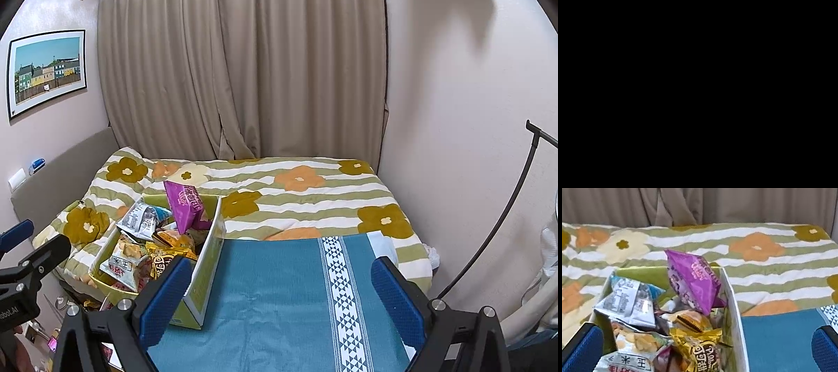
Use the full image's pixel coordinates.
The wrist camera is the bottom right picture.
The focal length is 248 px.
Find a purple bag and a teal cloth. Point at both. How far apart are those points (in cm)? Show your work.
Purple bag: pixel (694, 283), depth ~ 45.6 cm
Teal cloth: pixel (789, 371), depth ~ 46.4 cm
Offset across the image ~ 27.6 cm
Depth offset = 46.4 - 45.6 = 0.8 cm
Total distance = sqrt(offset across the image**2 + depth offset**2) = sqrt(27.6**2 + 0.8**2) = 27.6 cm
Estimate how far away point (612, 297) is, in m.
0.44
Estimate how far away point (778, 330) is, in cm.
57.9
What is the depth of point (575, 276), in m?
1.08
